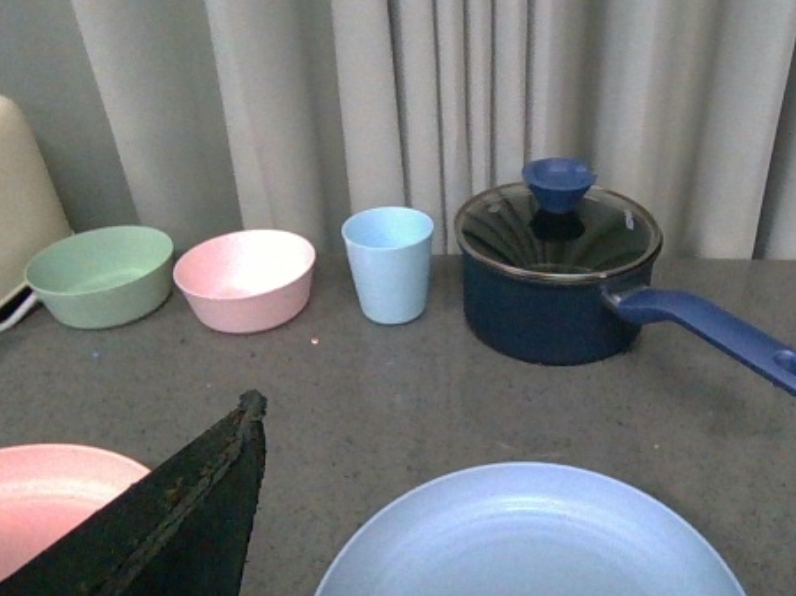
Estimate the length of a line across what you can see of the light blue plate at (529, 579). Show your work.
Actual span ≈ 20.6 cm
Edge pixels: (326, 573), (731, 573)
Span in the image = 731 - 326 = 405 px
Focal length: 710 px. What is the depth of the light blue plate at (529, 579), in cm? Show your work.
Distance = focal length × actual span / span in the image = 710 × 20.6 / 405 = 36.1 cm
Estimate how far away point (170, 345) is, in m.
0.576
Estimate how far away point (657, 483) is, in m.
0.456
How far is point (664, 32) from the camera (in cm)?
60.6
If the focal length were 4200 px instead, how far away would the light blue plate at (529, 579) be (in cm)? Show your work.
Distance = focal length × actual span / span in the image = 4200 × 20.6 / 405 = 213.6 cm
